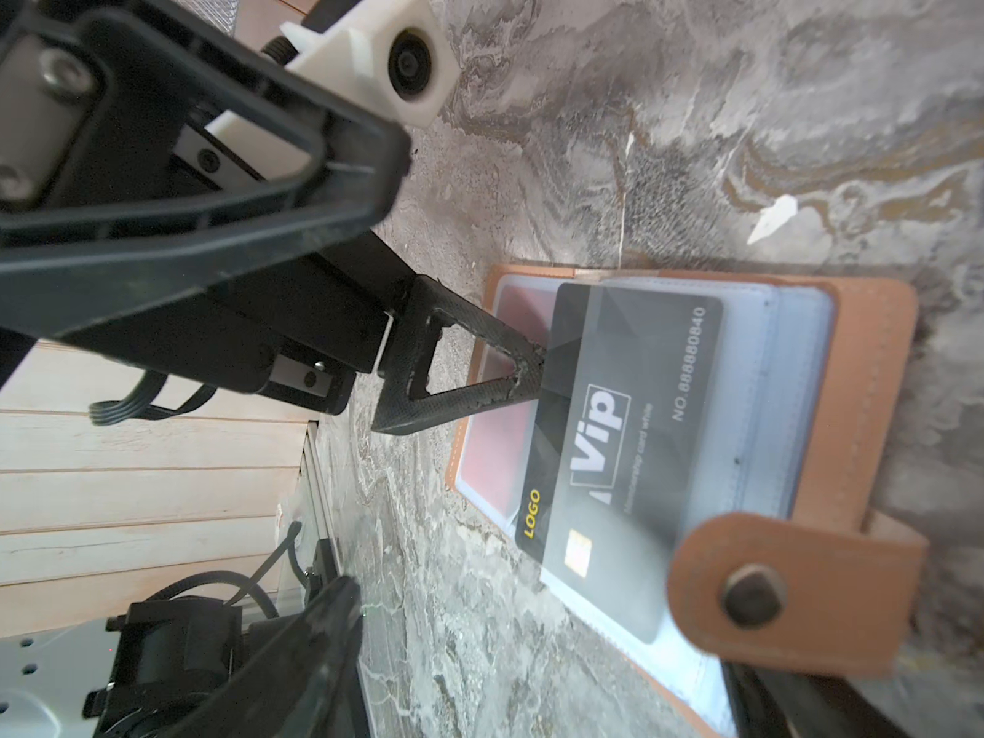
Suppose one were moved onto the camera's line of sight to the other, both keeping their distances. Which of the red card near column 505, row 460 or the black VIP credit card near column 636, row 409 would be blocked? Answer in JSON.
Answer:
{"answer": "the red card"}
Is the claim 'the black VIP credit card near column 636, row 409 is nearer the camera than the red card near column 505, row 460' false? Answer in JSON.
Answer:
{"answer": "no"}
